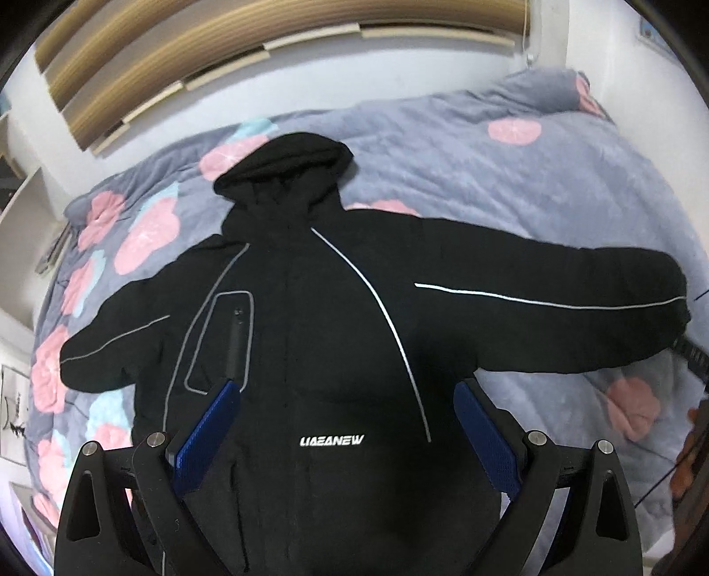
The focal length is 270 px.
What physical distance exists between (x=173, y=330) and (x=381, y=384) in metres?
0.338

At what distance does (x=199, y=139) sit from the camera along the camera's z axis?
0.618 meters

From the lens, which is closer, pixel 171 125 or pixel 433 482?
pixel 433 482

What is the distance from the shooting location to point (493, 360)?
29.2 centimetres

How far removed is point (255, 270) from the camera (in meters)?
0.411

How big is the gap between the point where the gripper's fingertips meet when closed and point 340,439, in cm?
19.2

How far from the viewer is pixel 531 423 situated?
9.89 inches

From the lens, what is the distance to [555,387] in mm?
262

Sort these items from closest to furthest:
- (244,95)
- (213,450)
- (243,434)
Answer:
(213,450) → (243,434) → (244,95)

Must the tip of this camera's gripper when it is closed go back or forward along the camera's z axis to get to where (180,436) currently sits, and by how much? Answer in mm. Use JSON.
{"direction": "back", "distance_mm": 61}

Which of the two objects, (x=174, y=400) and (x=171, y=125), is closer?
(x=174, y=400)

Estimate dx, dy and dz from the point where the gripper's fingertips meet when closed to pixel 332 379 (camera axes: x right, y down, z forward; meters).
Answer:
(-0.020, 0.058, 0.186)

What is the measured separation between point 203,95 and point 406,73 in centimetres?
56.6

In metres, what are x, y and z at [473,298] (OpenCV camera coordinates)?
(0.163, -0.003, 0.332)

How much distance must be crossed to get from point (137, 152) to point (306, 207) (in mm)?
720

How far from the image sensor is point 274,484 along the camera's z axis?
0.260m

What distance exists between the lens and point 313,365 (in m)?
0.329

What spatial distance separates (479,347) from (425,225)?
204 mm

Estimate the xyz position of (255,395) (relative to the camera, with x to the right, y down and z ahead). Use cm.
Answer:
(-12.1, 12.1, 32.0)

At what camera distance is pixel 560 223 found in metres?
0.340

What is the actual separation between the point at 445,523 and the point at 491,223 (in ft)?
1.416

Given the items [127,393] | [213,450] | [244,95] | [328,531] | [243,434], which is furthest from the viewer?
[244,95]

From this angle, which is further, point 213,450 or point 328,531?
point 328,531

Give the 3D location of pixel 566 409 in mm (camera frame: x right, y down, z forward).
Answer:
(276, 137, 245)

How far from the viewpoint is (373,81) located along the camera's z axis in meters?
0.570

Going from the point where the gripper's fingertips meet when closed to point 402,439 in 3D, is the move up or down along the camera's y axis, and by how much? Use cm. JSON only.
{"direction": "down", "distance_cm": 11.8}

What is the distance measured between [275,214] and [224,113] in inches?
18.61
